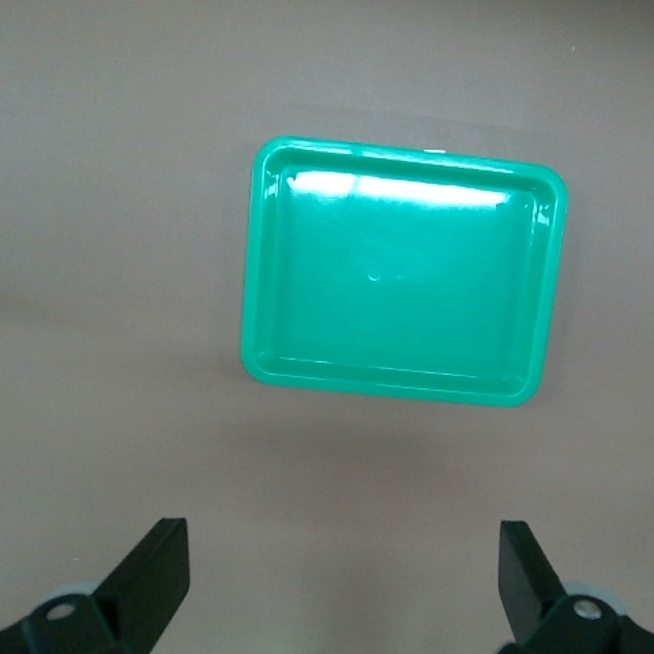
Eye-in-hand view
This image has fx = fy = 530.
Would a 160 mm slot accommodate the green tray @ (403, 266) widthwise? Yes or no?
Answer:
No
